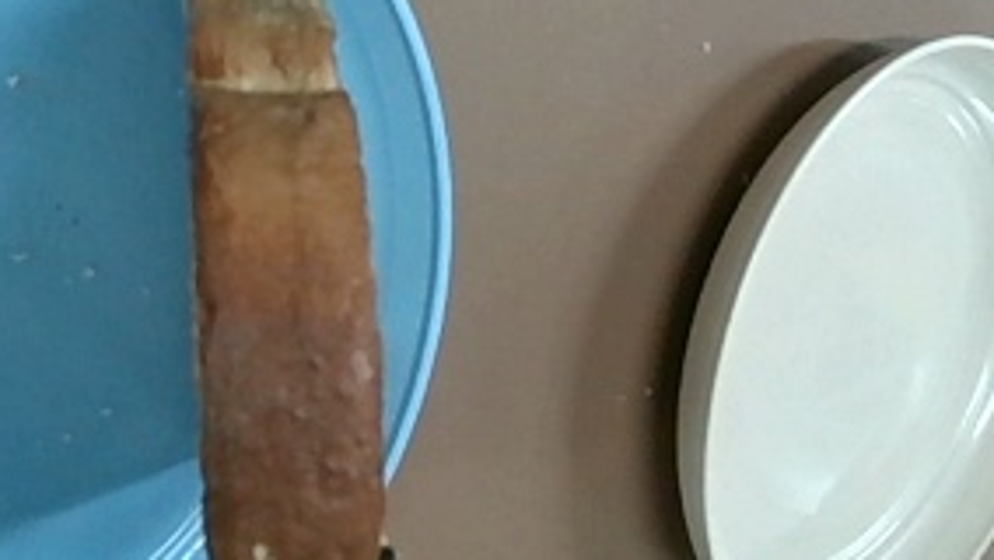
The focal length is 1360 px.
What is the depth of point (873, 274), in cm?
43.3
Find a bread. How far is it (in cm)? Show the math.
Location: (285, 253)
Opposite edges: (197, 263), (368, 256)
Size in the image = √((368 - 197)² + (263 - 256)²) = 171 px
Actual size ≈ 1.7 cm
Depth = focal length × actual size / size in the image = 1360 × 1.7 / 171 = 13.5 cm
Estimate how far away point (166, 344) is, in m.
0.27
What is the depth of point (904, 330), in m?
0.45
